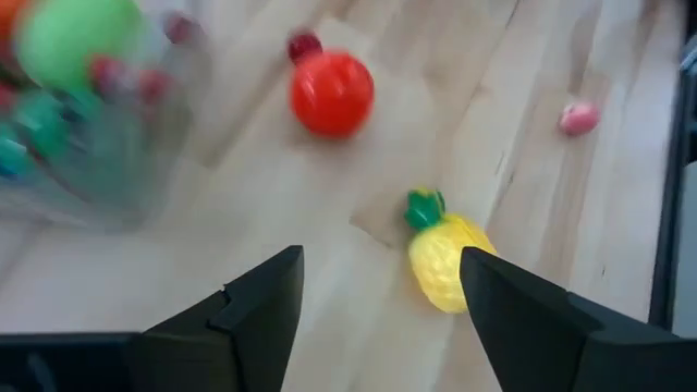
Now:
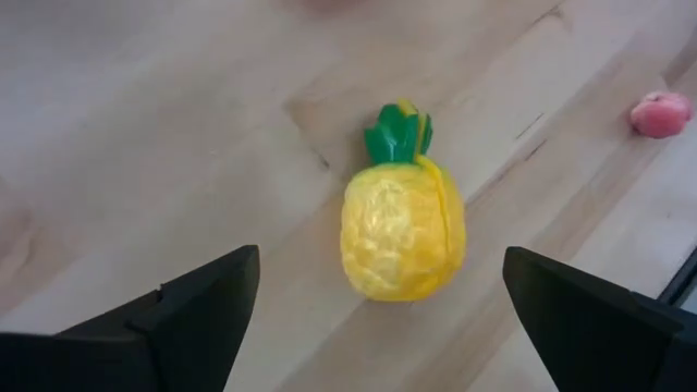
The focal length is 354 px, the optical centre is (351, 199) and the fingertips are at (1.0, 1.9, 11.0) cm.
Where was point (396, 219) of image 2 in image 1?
[450, 257]
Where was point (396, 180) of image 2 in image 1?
[439, 234]
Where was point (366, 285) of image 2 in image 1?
[453, 305]
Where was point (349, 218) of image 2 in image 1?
[421, 269]
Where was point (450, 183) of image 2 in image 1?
[470, 222]
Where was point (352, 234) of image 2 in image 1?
[428, 278]
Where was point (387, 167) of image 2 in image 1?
[428, 229]
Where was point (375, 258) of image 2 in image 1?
[449, 284]
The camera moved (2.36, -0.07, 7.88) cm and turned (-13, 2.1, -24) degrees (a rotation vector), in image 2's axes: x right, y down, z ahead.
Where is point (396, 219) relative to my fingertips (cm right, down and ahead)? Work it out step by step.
Match in image 1: (450, 257)
Lens distortion: small
Without the rotation = (450, 257) rotated by (13, -2.1, 24) degrees = (420, 210)
Parallax in x = 420 − 396 = 24 px
Pixels from centre = 420 − 351 = 69 px
Depth = (focal length × move right − pixels from centre × move ahead) / parallax = (354 × 2.36 − 69 × 7.88) / 24 = (835.44 − 543.72) / 24 = 291.72 / 24 = 12.2 cm
Right of the camera = (x − centre x) × depth / focal length = (396 − 351) × 12.2 / 354 = 1.6 cm
Down from the camera = (y − centre y) × depth / focal length = (219 − 199) × 12.2 / 354 = 0.7 cm
From the fingertips = (right, down, depth) − fingertips = (1.6, 0.7, 12.2) − (1.0, 1.9, 11.0) = (0.6, -1.2, 1.2) cm
If I closed now, would that point be between the fingertips? maybe
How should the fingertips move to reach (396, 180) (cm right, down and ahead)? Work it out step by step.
Match in image 1: (439, 234)
Lens distortion: small
Without the rotation = (439, 234) rotated by (13, -2.1, 24) degrees = (420, 185)
Parallax in x = 420 − 396 = 24 px
Pixels from centre = 420 − 351 = 69 px
Depth = (focal length × move right − pixels from centre × move ahead) / parallax = (354 × 2.36 − 69 × 7.88) / 24 = (835.44 − 543.72) / 24 = 291.72 / 24 = 12.2 cm
Right of the camera = (x − centre x) × depth / focal length = (396 − 351) × 12.2 / 354 = 1.6 cm
Down from the camera = (y − centre y) × depth / focal length = (180 − 199) × 12.2 / 354 = -0.7 cm
From the fingertips = (right, down, depth) − fingertips = (1.6, -0.7, 12.2) − (1.0, 1.9, 11.0) = (0.6, -2.6, 1.2) cm
If I closed now, would that point be between the fingertips? no
